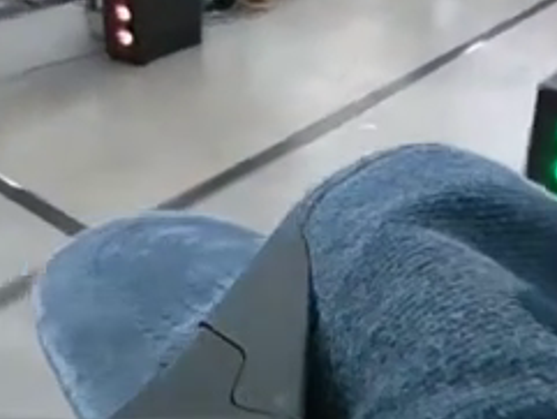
<question>Estimate the camera's range to the surface at (33, 116). Answer in meters. Digits only.</question>
<answer>3.07</answer>
<question>Estimate the camera's range to the surface at (504, 17). Answer in meters. Digits only.</question>
<answer>4.31</answer>
<question>Estimate the camera's range to the surface at (398, 123). Answer in meters. Digits only.</question>
<answer>3.11</answer>
